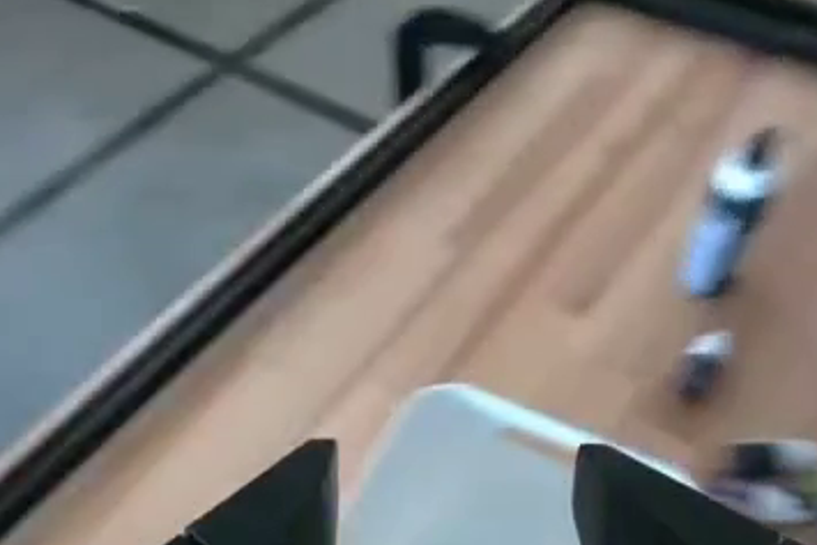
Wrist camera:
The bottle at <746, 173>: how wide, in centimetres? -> 3.3 cm wide.
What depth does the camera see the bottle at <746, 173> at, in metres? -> I'd say 0.409 m.
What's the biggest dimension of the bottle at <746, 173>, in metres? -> Somewhere around 0.109 m.
